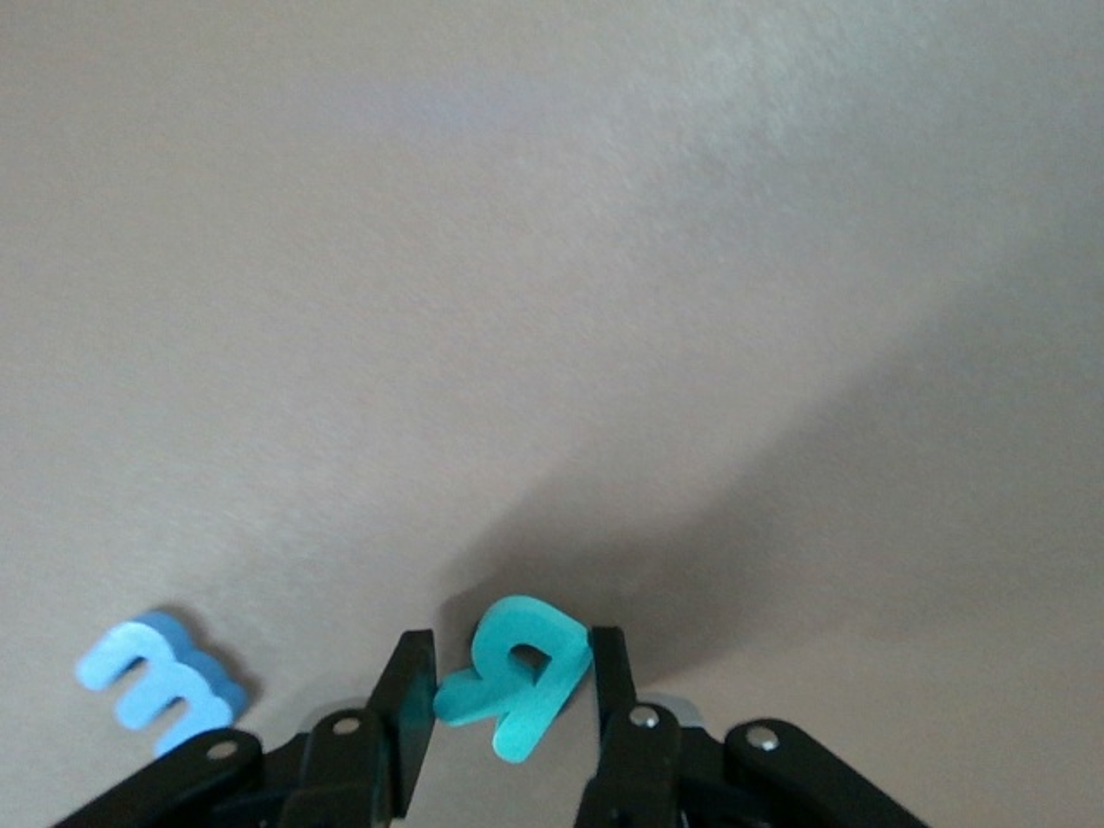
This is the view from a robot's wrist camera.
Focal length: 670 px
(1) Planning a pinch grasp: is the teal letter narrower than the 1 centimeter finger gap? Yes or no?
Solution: No
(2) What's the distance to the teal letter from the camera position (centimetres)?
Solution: 14.8 centimeters
